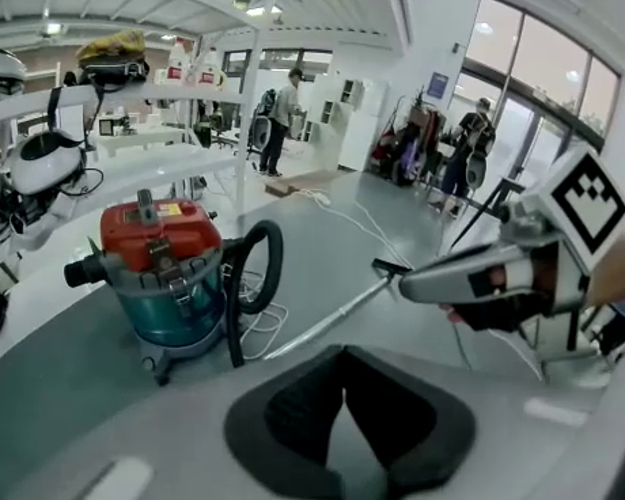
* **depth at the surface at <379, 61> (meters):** 2.8
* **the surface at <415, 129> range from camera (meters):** 2.8
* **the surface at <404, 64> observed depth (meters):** 2.7
